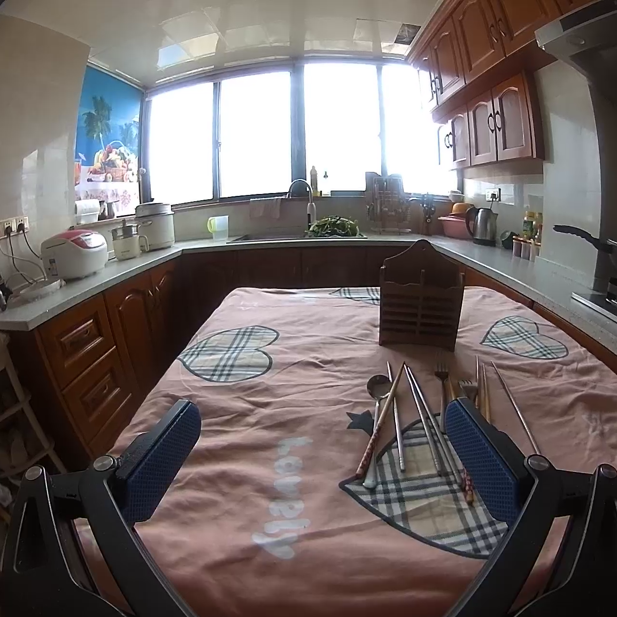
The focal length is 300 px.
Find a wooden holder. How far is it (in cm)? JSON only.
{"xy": [421, 284], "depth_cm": 47.1}
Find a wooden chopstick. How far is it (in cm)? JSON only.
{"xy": [389, 399], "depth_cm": 36.0}
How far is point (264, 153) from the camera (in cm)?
206.1
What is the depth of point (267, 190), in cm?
216.1
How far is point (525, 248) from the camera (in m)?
1.124
